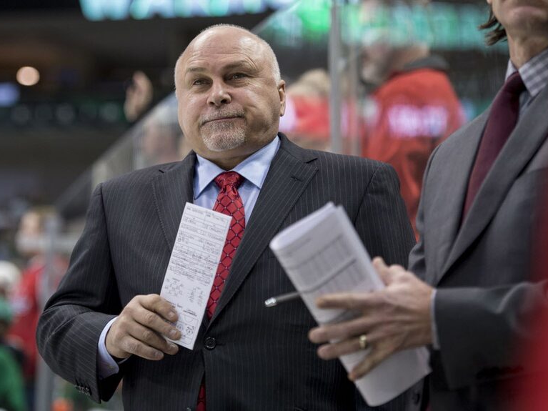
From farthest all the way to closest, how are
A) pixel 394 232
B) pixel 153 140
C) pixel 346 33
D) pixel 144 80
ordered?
pixel 144 80
pixel 153 140
pixel 346 33
pixel 394 232

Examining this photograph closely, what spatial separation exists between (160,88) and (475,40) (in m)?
13.9

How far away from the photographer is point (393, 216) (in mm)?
1886

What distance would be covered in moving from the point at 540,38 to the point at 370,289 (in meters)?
0.54

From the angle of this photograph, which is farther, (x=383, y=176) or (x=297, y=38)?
(x=297, y=38)

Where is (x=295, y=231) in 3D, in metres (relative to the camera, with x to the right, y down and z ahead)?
(0.03, 0.04, 1.22)

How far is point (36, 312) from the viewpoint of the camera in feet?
21.4

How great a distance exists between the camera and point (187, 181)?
199cm

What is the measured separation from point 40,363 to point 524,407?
16.5 feet

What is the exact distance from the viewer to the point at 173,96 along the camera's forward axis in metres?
4.48

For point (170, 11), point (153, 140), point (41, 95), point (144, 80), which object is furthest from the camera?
point (41, 95)

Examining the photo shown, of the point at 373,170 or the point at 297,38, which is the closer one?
the point at 373,170

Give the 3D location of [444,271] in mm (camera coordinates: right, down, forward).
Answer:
(289, 112, 1397)

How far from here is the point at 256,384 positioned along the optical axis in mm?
1763

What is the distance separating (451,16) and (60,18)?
1410 cm

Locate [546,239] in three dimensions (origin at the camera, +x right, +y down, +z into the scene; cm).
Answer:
(42, 5, 127)

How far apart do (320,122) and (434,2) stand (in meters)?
0.63

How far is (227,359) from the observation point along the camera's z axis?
177 cm

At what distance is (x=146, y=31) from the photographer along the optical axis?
53.6ft

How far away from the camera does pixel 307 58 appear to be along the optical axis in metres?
3.05

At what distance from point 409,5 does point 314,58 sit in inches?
17.6

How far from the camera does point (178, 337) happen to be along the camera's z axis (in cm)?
167

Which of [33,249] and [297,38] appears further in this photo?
[33,249]
